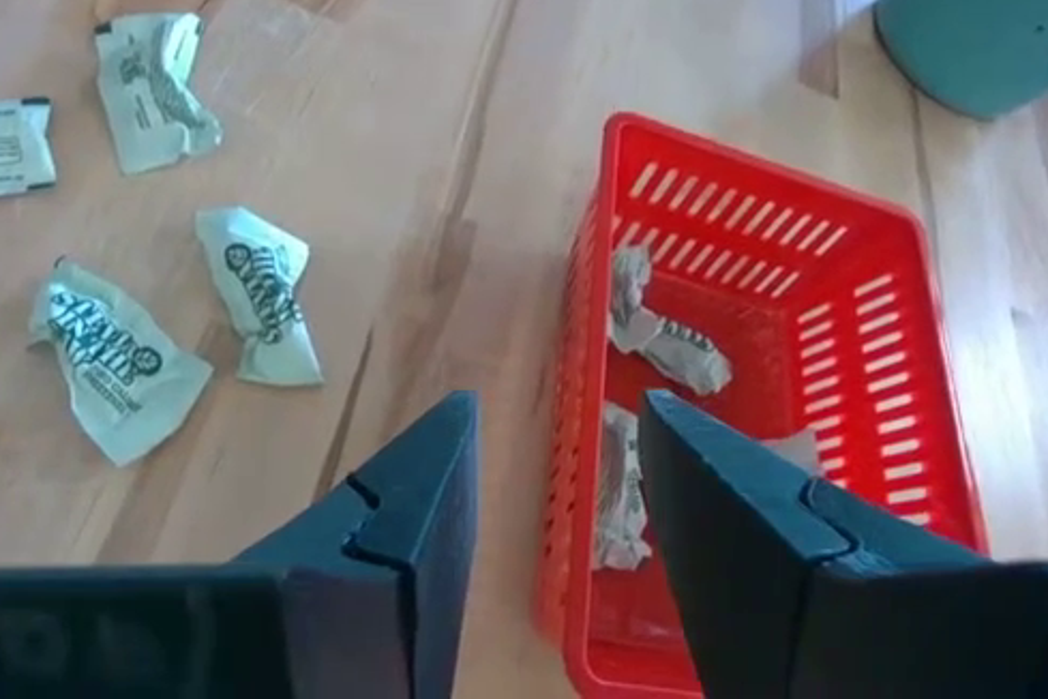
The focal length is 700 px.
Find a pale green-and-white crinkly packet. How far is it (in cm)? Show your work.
Pixel: (258, 256)
Endpoints: (249, 212), (268, 382)
Span in the image = √((268 - 249)² + (382 - 212)²) = 171 px
Actual span ≈ 5.0 cm
Distance from the camera = focal length × actual span / span in the image = 700 × 5.0 / 171 = 20.5 cm
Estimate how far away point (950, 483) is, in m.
0.19
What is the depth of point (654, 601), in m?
0.20
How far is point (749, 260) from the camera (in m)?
0.24
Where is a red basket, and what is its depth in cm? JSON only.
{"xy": [791, 260], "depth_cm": 24.1}
